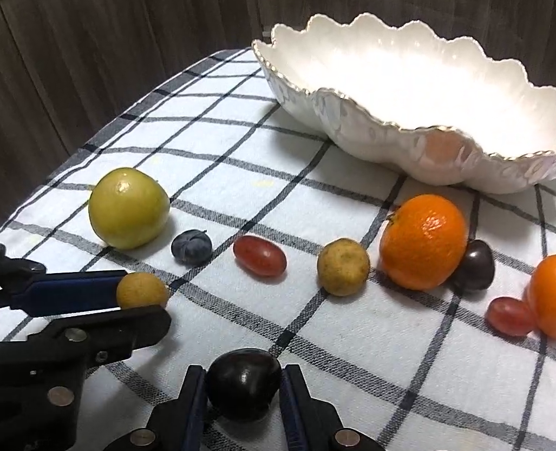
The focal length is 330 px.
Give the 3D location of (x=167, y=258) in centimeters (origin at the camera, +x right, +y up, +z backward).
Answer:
(-6.1, -1.7, -17.7)

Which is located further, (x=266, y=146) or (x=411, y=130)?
(x=266, y=146)

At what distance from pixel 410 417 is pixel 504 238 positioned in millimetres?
133

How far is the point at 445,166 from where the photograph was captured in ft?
0.530

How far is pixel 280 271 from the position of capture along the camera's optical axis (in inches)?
6.23

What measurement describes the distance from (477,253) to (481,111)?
220mm

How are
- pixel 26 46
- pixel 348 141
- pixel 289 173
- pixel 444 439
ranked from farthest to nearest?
pixel 26 46, pixel 289 173, pixel 348 141, pixel 444 439

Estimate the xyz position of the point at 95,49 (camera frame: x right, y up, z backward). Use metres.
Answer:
(-0.467, 0.507, -0.721)

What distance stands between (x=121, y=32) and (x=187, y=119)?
0.767 meters

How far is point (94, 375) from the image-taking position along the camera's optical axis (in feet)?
0.419

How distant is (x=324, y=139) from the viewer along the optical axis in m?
0.251

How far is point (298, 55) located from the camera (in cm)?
29.4

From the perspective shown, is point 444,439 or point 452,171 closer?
point 444,439

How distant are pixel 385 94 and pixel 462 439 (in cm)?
30.1

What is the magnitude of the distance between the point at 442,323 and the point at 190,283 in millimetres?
127

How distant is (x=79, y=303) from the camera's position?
0.119 meters

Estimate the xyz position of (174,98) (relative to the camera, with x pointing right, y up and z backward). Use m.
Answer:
(-0.104, 0.138, -0.324)

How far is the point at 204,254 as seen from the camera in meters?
0.170

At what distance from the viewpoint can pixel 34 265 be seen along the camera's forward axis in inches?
4.36

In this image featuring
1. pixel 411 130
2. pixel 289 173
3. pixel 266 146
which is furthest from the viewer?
pixel 266 146

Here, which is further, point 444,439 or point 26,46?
point 26,46

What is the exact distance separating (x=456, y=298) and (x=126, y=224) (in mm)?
174

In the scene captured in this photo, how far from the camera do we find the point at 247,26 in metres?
0.774
